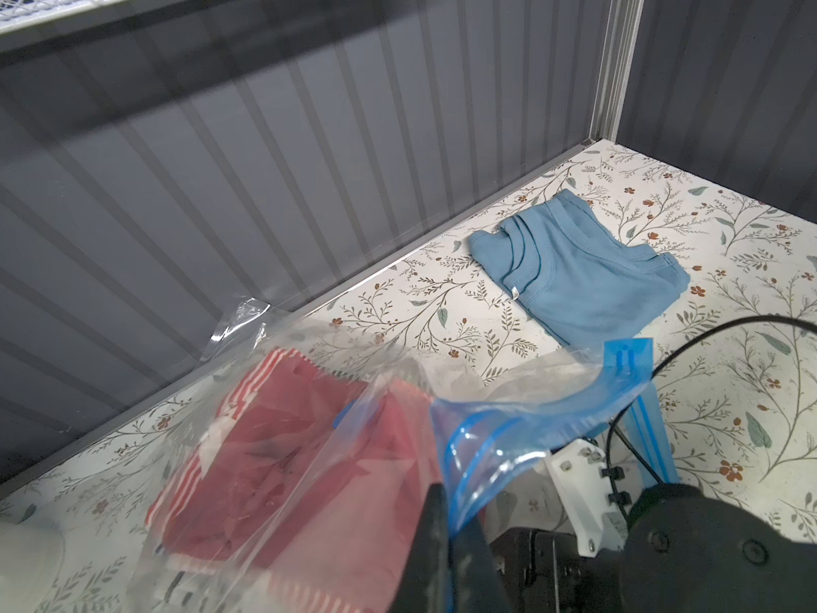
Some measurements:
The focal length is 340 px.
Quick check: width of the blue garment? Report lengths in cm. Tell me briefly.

Close to 23.2 cm.

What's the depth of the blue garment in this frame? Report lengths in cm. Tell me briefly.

Depth: 44.0 cm.

